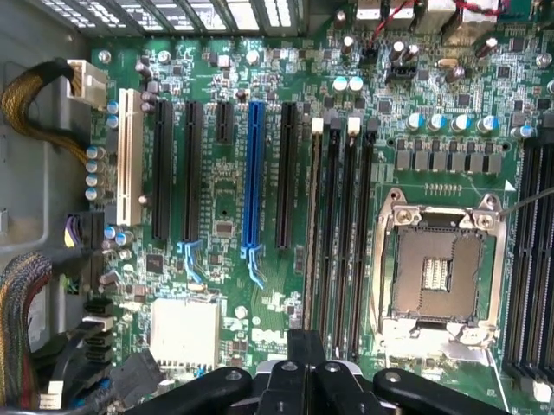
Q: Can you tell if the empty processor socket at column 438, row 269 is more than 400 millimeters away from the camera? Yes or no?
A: No
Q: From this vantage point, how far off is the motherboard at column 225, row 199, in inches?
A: 8.9 inches
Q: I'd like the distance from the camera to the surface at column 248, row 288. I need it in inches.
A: 8.9 inches
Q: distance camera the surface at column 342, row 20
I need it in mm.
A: 198 millimeters
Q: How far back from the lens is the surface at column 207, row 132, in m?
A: 0.223 meters
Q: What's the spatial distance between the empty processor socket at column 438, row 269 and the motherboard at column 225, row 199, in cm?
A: 14.2 centimeters
